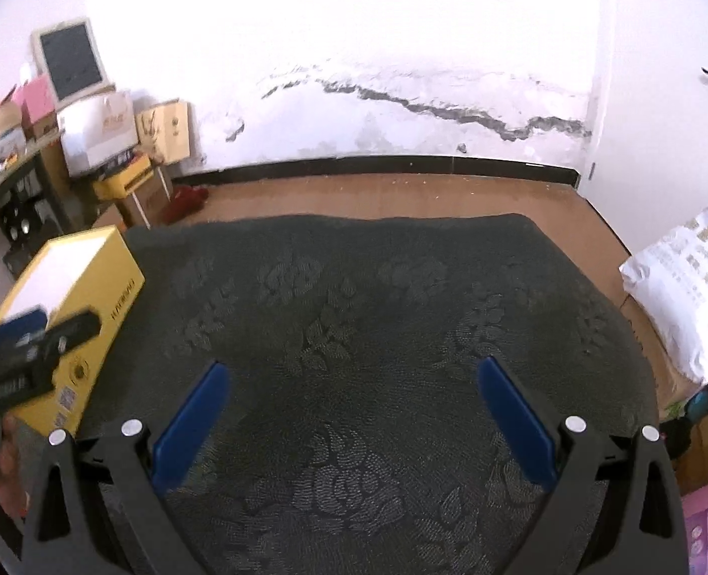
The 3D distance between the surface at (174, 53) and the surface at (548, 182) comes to 2214 mm.
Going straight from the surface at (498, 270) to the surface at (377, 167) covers 1311 mm.
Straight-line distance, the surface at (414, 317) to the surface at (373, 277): 81 mm.
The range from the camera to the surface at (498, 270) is 384 mm.
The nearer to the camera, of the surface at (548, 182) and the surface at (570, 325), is the surface at (570, 325).
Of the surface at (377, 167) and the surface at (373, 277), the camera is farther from the surface at (377, 167).
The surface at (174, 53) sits 1059 mm from the camera.
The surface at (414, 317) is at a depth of 342 mm.
